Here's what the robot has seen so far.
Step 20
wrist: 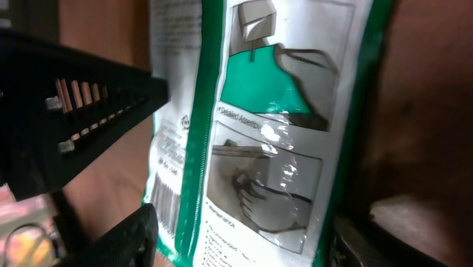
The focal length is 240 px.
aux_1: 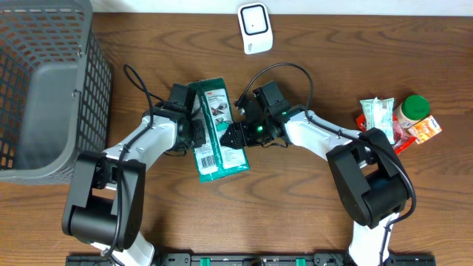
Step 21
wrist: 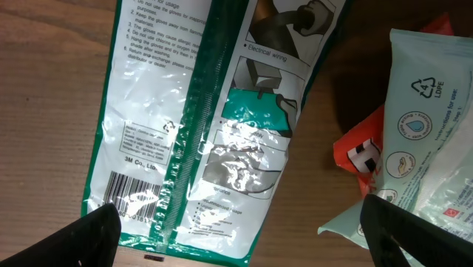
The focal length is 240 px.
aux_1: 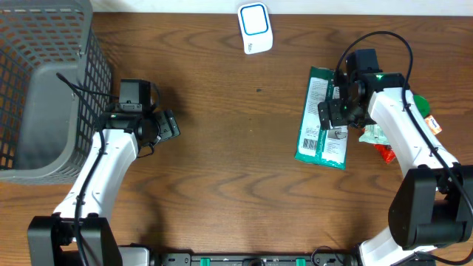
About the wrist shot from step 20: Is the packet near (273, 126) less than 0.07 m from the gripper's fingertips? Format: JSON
{"estimate": true}
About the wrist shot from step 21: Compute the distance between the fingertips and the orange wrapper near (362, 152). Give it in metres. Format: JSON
{"estimate_m": 0.090}
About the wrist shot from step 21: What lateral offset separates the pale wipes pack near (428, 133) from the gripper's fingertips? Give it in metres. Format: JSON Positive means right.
{"right_m": 0.088}
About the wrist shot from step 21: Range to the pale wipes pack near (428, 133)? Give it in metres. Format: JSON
{"estimate_m": 0.107}
